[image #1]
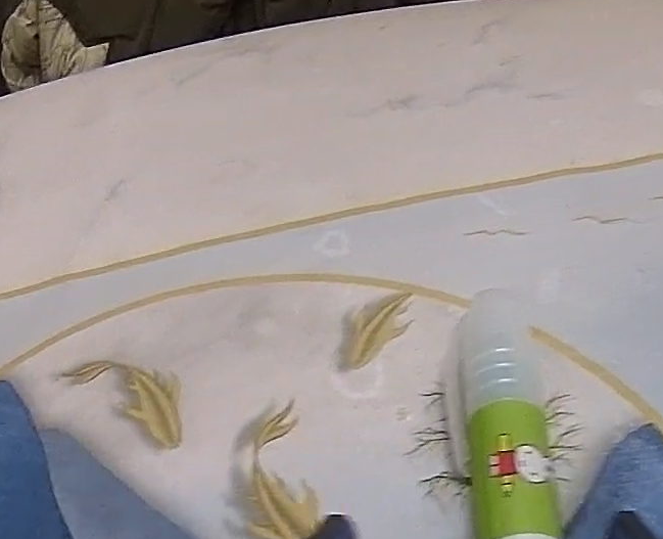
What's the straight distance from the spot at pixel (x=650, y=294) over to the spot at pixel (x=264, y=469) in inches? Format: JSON {"value_in": 4.9}
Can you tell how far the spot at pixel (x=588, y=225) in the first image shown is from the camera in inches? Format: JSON {"value_in": 9.7}
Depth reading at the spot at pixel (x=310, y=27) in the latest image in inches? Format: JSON {"value_in": 16.1}
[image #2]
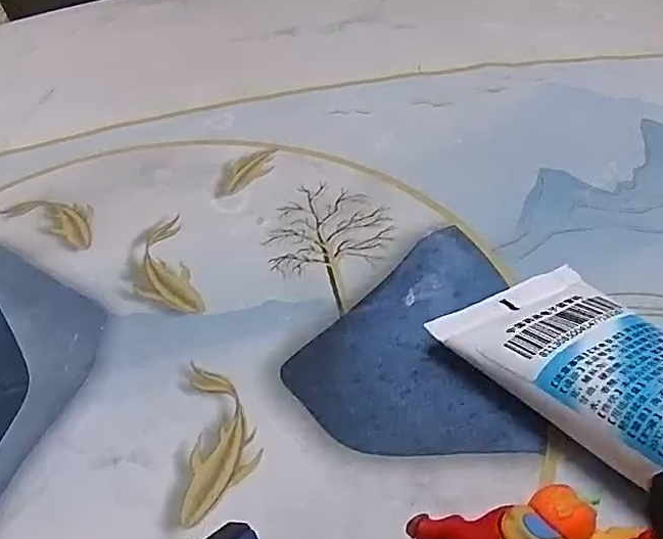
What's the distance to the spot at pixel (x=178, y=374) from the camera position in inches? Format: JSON {"value_in": 8.2}
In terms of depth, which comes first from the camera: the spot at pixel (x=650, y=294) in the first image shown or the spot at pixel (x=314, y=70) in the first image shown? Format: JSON {"value": "spot at pixel (x=650, y=294) in the first image shown"}
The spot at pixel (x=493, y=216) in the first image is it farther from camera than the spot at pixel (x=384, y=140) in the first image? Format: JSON {"value": false}
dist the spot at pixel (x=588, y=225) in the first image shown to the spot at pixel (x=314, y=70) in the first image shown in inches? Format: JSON {"value_in": 6.8}
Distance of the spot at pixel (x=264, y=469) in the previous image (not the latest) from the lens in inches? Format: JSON {"value_in": 7.5}
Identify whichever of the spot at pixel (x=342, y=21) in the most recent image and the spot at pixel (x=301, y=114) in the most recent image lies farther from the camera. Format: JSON {"value": "spot at pixel (x=342, y=21) in the most recent image"}
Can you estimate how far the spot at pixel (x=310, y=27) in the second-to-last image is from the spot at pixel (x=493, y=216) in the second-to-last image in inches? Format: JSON {"value_in": 8.0}
